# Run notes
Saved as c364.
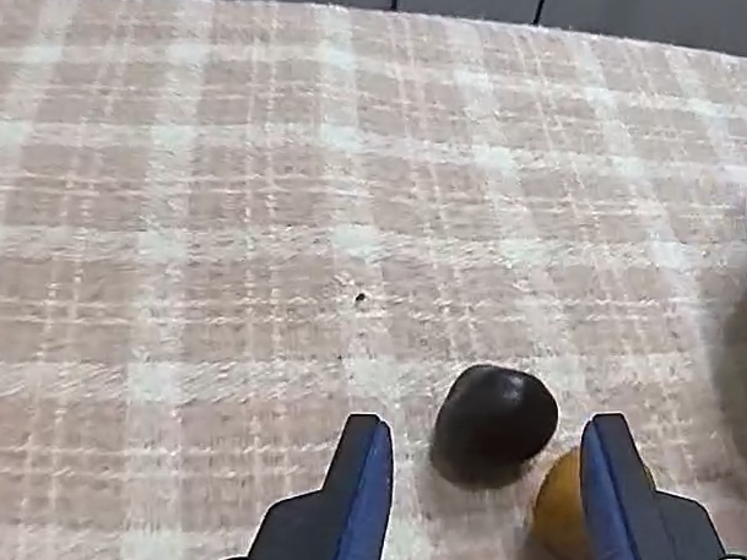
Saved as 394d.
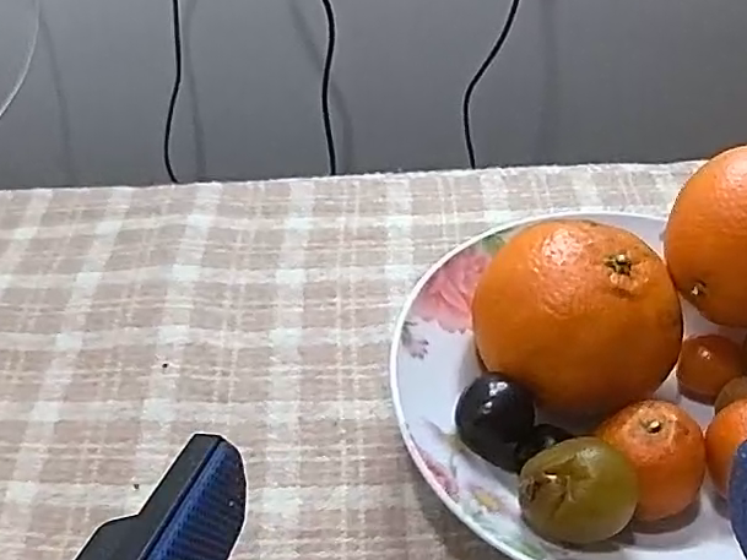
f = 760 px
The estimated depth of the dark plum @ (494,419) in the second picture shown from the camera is 231 mm.
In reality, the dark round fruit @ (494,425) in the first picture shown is 23 mm wide.
